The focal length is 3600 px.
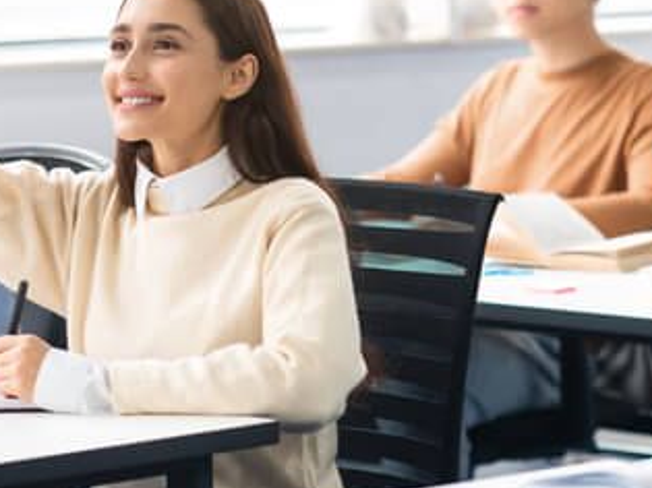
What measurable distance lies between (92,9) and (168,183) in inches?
151

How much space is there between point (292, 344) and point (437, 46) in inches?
189

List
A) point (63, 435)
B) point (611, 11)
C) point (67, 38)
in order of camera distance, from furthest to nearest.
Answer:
point (611, 11)
point (67, 38)
point (63, 435)

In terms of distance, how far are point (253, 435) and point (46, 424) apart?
0.23 metres

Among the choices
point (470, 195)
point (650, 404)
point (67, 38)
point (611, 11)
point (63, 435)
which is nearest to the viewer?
point (63, 435)

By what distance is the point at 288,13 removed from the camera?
8673 millimetres

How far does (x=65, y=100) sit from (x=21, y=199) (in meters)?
3.13

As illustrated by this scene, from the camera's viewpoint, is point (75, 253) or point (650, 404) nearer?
point (75, 253)

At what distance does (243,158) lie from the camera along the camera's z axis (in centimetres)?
427

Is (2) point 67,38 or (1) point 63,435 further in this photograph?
(2) point 67,38

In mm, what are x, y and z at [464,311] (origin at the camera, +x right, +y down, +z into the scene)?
(177, 86, 4616)

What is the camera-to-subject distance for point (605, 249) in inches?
232

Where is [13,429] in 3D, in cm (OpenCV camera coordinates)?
(-33, 20, 385)

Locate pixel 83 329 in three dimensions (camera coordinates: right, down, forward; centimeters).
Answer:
(-29, 10, 437)

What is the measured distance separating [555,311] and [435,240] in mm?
501

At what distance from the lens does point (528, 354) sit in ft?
20.1

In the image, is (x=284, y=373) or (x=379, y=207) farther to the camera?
(x=379, y=207)

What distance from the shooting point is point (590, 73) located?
23.1ft

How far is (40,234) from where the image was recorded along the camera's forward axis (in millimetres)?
4468

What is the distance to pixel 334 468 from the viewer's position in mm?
4313

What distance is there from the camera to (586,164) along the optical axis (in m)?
6.84

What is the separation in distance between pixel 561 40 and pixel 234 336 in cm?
306

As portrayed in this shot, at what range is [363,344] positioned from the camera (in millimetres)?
4798
